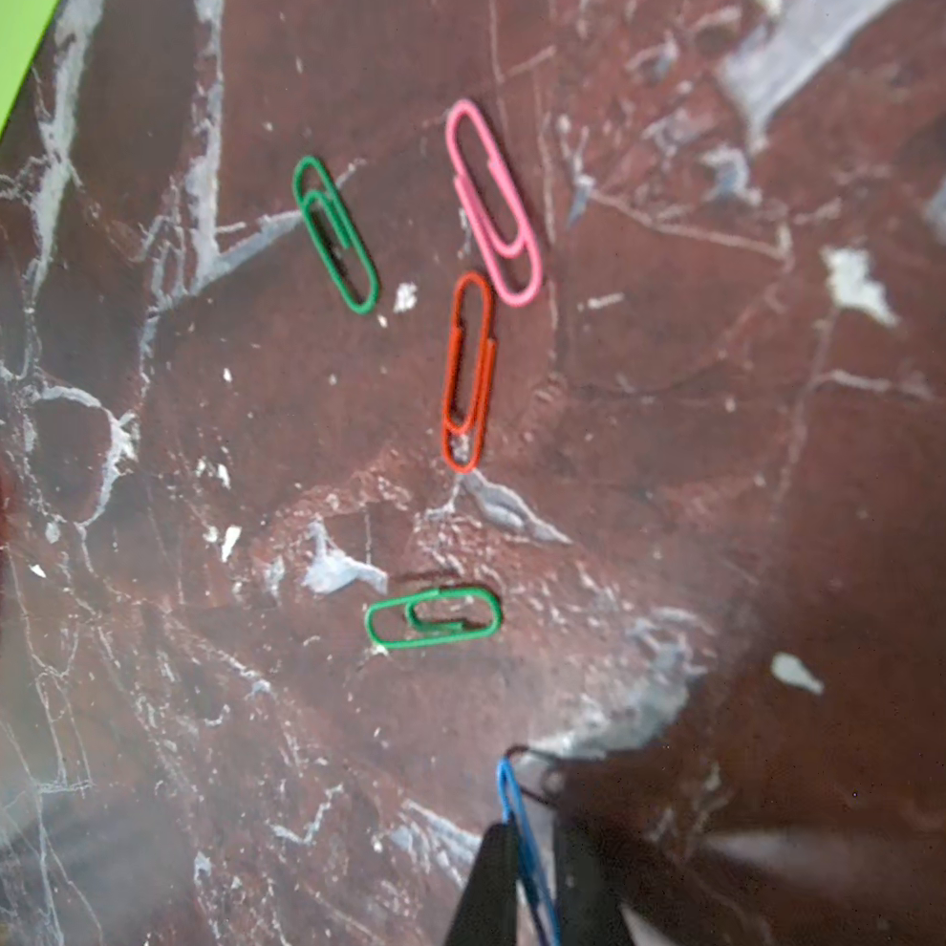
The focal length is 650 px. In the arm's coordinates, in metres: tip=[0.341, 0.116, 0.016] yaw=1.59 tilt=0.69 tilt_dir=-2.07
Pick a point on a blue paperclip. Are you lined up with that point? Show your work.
Blue paperclip: at (537, 890)
Where the gripper would land if it went straight down: (537, 853)
Error right in the picture ≈ -0.004 m
Error up in the picture ≈ -0.011 m
Picture right, in the arm's axes = (cos(yaw), sin(yaw)) = (cos(1.59), sin(1.59)) = (-0.019, 1.000)
Picture up, in the arm's axes = (-sin(yaw), cos(yaw)) = (-1.000, -0.019)
Move = error right × picture right + error up × picture up = -0.004 × (-0.019, 1.000) + (-0.011) × (-1.000, -0.019) = (0.011, -0.004) m
Target = tip + move = (0.341, 0.116) + (0.011, -0.004) = (0.352, 0.112) m
Distance to move = √(0.011² + (-0.004)²) = 0.012 m
Lined up (within 0.02 m)? 0.012 < 0.02, so yes
